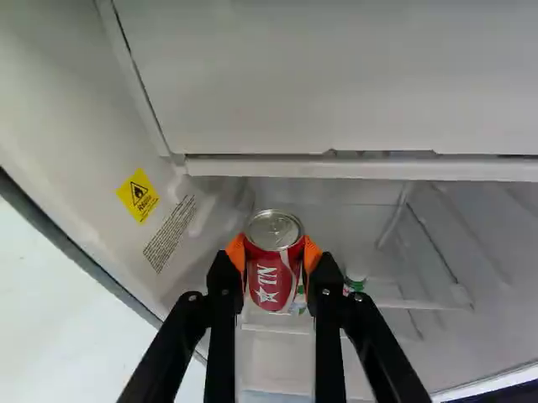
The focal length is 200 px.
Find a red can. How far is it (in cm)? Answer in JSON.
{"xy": [275, 232], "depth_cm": 19.1}
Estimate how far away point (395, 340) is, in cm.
9.7
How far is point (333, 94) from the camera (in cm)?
12.9
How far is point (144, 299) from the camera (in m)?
0.173
